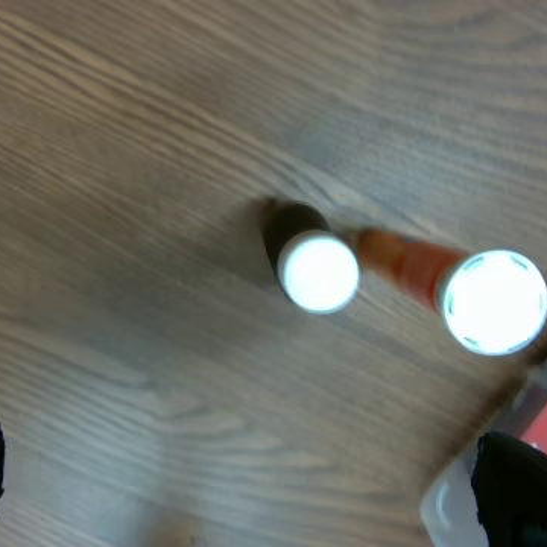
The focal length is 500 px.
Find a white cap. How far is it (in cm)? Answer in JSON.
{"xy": [494, 303], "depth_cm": 16.2}
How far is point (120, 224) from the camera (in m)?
0.298
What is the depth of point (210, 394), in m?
0.316
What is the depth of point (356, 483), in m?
0.326
